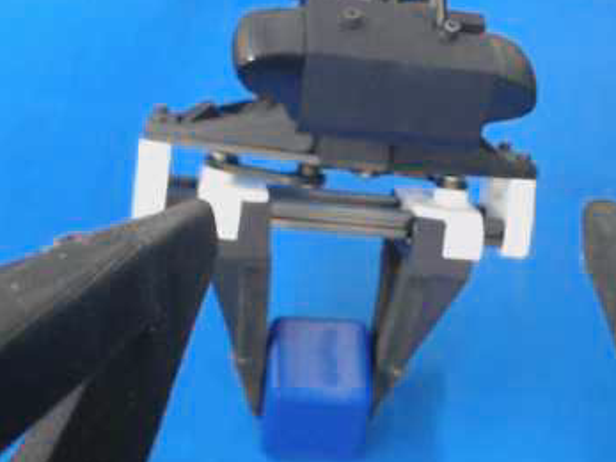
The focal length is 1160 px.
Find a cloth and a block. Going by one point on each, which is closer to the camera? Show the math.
Cloth: pixel (34, 54), depth ≈ 60.9 cm
Block: pixel (318, 390), depth ≈ 41.8 cm
Depths: 41.8 < 60.9
Answer: block
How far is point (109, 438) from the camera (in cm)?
12.5
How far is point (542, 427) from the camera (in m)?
0.485
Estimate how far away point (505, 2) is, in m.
0.723
